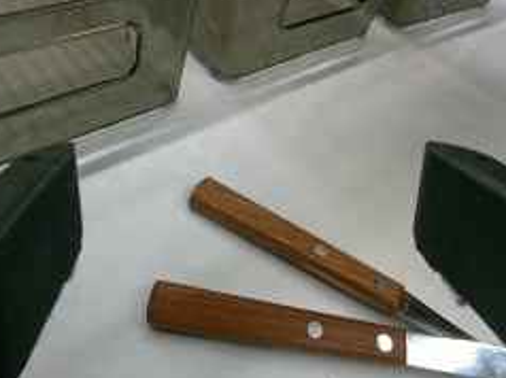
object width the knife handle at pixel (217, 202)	0.6 inches
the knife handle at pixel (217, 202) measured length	3.8 inches
